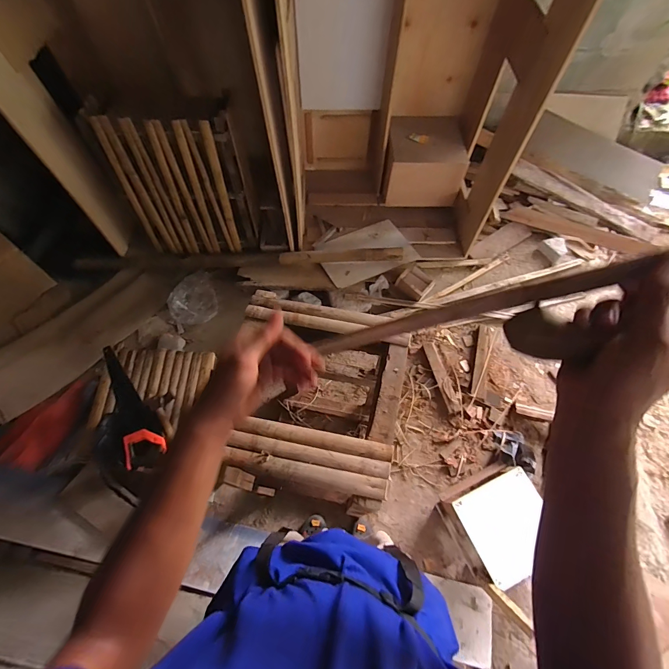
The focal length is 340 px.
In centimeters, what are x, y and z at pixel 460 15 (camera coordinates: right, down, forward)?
(55.7, -140.8, 149.3)

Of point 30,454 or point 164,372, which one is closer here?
point 164,372

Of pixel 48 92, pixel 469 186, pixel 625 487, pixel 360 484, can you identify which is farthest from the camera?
pixel 469 186

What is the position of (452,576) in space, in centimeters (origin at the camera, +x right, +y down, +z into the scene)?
(43.5, 89.3, 124.7)

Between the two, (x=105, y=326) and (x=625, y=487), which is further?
(x=105, y=326)

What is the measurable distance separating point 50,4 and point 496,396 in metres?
2.369

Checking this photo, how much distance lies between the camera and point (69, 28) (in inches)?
52.82

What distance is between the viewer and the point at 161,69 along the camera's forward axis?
1385 mm

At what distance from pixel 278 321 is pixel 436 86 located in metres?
1.834

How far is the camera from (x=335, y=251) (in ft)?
5.739

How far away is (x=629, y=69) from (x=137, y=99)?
242.7 centimetres

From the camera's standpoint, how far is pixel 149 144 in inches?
51.17

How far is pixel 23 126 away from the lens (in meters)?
1.299

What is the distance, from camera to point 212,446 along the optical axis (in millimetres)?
346

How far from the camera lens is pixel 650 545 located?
4.227ft

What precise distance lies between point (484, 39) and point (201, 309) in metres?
1.835

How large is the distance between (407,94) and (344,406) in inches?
58.23

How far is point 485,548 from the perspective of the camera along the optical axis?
1.108 meters

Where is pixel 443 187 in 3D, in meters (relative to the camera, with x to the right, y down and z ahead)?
(0.589, -0.798, 1.834)

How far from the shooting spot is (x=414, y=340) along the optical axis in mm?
1656

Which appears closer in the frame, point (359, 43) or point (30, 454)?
point (30, 454)

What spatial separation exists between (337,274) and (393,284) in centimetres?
30.1

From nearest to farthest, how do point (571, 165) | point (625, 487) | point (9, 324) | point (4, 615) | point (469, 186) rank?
1. point (625, 487)
2. point (4, 615)
3. point (9, 324)
4. point (469, 186)
5. point (571, 165)
